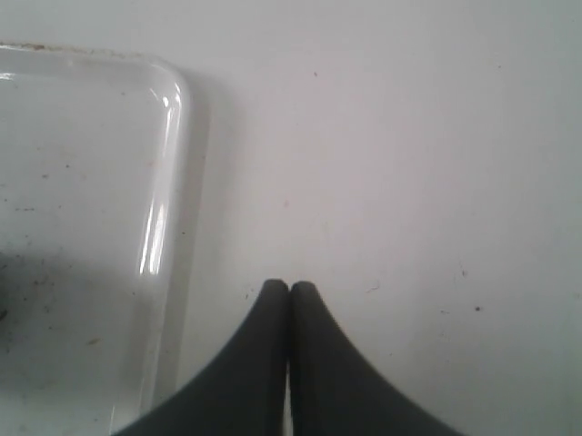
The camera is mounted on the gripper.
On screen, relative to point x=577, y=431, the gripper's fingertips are higher.
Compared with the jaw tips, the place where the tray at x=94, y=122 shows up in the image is higher.
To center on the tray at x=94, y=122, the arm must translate left.
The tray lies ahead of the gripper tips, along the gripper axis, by 14.6cm.
